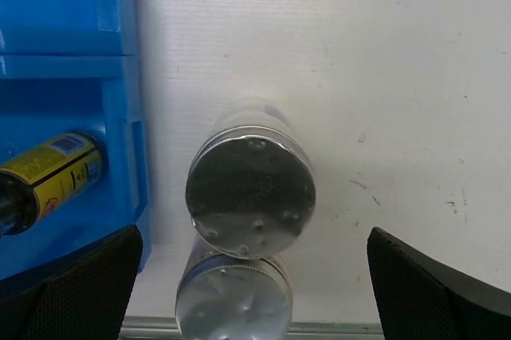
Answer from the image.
Does the blue bin at (37,4) lie on the left-hand or right-hand side of the gripper? Use a full sentence.
For alignment with the blue bin at (37,4), the direction of travel is left.
How far ahead, along the approach direction, is the blue bin at (37,4) from the gripper fingers? A rough figure will do. Use a full sentence.
To be level with the blue bin at (37,4), the gripper must still advance 0.19 m.
